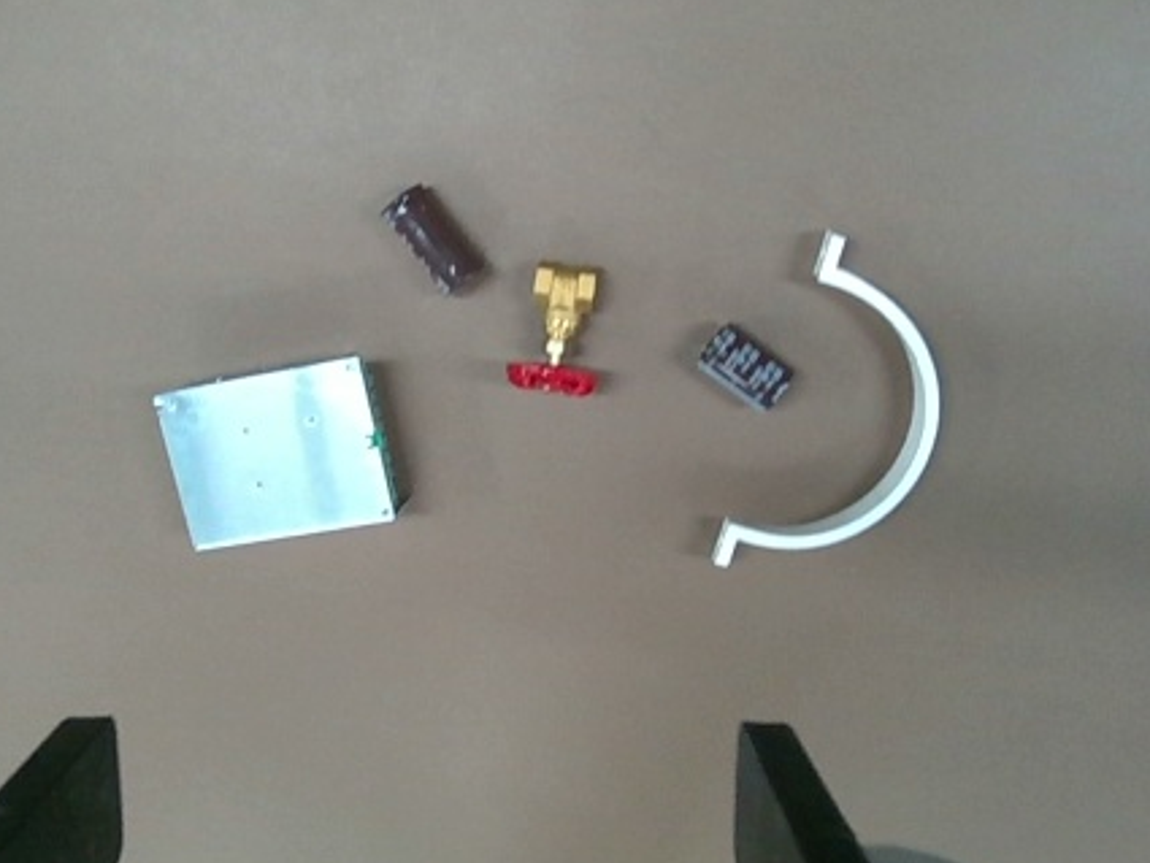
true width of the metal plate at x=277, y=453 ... 0.13 m.
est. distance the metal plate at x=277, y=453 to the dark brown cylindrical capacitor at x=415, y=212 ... 0.16 m.
